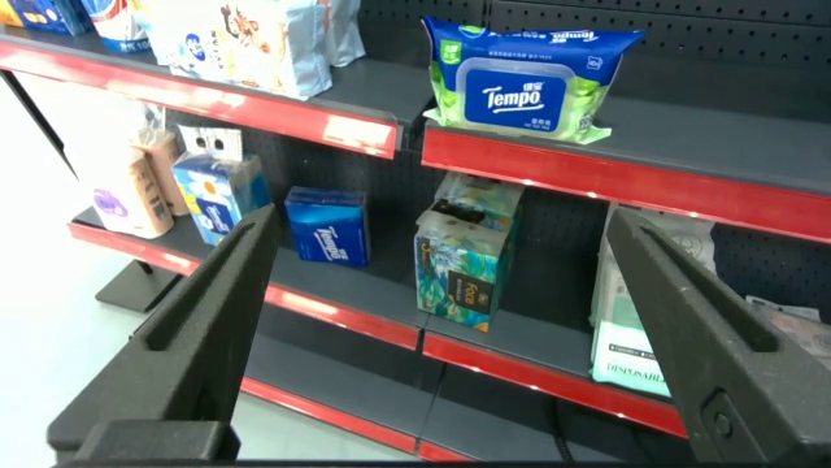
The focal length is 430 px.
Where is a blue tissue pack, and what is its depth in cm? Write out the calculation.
Location: (327, 212)
Endpoints: (290, 223), (368, 230)
Size in pixels = √((368 − 290)² + (230 − 223)²) = 78 px
Actual size ≈ 14.8 cm
Depth = focal length × actual size ÷ size in pixels = 430 × 14.8 ÷ 78 = 81.6 cm
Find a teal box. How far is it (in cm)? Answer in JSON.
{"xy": [223, 186], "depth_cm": 77.8}
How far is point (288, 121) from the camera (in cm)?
51.9
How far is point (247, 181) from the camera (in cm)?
80.8
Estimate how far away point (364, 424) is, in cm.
102.3
